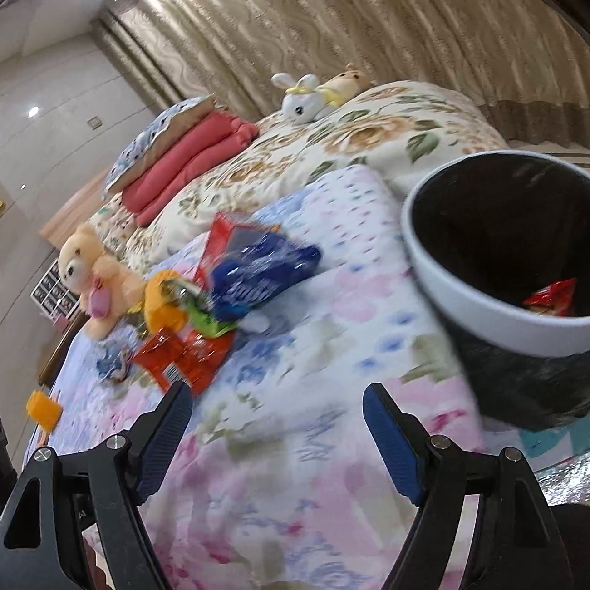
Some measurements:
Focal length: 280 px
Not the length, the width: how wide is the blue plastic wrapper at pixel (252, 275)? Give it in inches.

2 in

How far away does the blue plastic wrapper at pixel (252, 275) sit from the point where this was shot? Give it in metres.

0.22 m

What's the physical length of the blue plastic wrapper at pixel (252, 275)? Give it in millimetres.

93 mm

